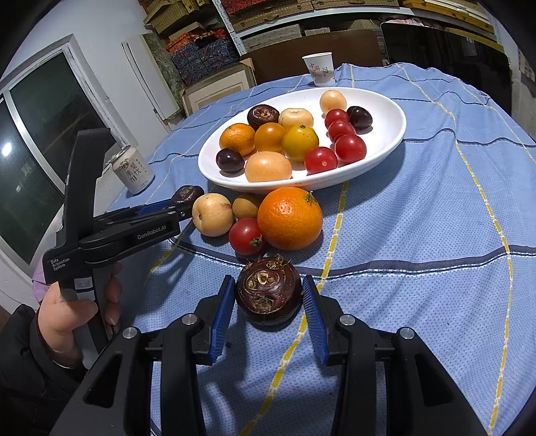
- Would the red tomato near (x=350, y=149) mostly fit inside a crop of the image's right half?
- Yes
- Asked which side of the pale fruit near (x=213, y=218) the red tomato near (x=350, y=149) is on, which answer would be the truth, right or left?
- Right
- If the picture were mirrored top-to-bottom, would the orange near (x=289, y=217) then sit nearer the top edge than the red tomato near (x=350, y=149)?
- Yes
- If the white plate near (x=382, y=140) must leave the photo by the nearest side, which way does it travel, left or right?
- Right
